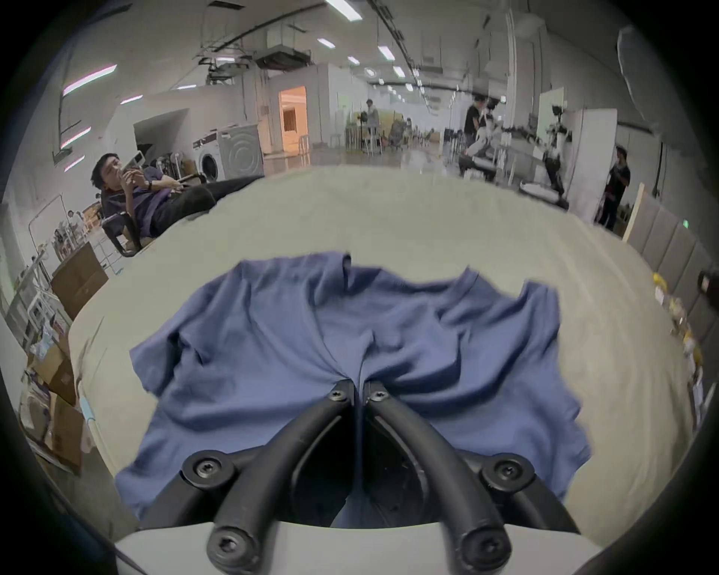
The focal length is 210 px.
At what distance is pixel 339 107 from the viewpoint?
4.933m

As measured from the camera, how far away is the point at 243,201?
59.7 centimetres

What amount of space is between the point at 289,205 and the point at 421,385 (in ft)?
1.738

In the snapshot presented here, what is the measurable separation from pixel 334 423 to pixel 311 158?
5.659 meters

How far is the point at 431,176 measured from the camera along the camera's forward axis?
31.74 inches

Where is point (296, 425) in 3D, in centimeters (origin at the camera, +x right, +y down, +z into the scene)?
(-2.4, 5.1, 6.7)

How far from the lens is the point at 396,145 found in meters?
5.263

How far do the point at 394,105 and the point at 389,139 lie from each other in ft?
3.738

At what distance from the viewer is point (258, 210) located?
20.29 inches

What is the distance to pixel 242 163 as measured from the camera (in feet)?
5.894

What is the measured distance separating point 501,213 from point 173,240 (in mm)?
926

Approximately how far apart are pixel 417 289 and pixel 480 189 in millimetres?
738

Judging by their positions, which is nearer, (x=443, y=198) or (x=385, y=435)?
(x=385, y=435)

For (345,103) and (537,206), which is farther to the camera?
(345,103)

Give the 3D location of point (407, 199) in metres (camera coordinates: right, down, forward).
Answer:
(0.130, -0.243, 0.543)

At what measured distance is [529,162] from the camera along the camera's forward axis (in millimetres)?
2942

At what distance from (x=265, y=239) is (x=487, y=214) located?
553mm

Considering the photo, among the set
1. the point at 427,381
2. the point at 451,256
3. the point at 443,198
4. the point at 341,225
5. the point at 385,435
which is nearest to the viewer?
the point at 385,435

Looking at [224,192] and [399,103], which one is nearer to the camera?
[224,192]

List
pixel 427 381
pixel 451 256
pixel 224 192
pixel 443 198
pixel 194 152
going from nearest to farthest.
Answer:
pixel 427 381 → pixel 451 256 → pixel 443 198 → pixel 224 192 → pixel 194 152

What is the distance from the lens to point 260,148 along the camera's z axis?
192.7cm

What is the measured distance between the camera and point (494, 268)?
307mm

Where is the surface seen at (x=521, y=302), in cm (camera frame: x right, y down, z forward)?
(18.7, 1.7, 20.1)
